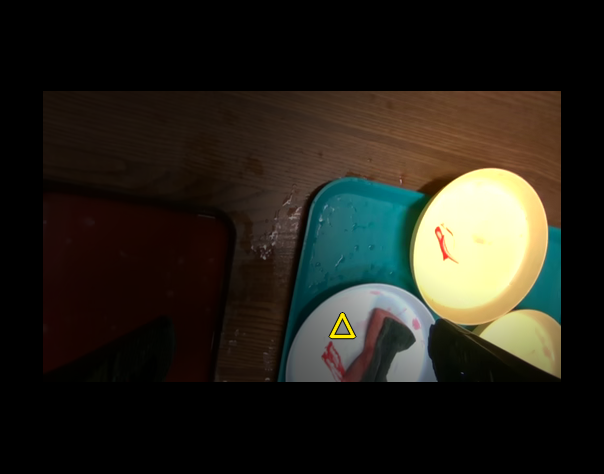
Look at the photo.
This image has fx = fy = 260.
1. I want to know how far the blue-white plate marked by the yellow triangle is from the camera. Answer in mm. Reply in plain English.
That's 300 mm.
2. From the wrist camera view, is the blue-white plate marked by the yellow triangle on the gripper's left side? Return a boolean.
False
